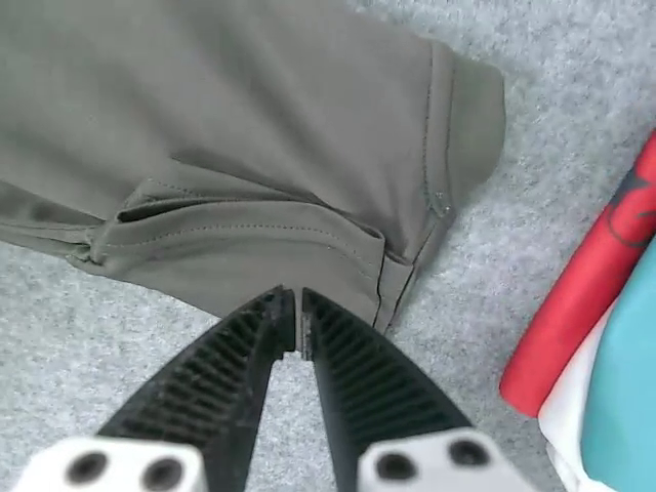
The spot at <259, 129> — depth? 184mm
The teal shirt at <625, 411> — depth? 163mm
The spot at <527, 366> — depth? 210mm
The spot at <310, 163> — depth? 186mm
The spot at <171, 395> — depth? 91mm
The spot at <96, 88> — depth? 182mm
